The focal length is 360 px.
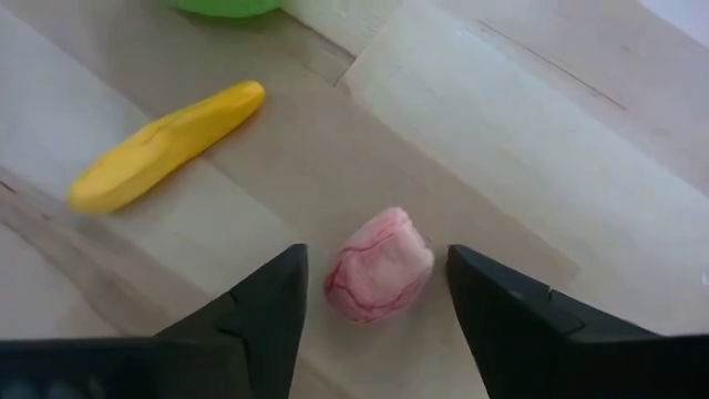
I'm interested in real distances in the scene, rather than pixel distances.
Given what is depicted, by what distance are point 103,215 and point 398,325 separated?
96 millimetres

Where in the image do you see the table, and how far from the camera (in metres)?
[554,166], 0.111 metres

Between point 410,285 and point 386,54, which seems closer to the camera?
point 410,285

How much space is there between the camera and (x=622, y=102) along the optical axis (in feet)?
0.372

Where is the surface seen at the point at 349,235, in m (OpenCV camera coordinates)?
(-0.001, 0.012, 0.109)

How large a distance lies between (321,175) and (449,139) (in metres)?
0.041

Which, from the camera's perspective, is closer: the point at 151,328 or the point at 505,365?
the point at 505,365

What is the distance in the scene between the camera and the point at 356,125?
0.373ft

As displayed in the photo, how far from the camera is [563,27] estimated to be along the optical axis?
117mm

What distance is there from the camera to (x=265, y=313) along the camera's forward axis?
68 mm

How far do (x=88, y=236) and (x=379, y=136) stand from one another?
0.312 feet

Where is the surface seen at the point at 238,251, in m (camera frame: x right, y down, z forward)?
(-0.035, 0.016, 0.109)

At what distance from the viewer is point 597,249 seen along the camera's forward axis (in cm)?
10.7

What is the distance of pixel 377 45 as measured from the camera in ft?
0.384

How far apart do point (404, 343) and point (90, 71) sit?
13.2 centimetres

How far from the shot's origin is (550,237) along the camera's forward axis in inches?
4.25

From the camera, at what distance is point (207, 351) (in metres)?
0.047

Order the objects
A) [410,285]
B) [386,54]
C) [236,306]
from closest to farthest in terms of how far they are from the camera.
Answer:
[236,306]
[410,285]
[386,54]
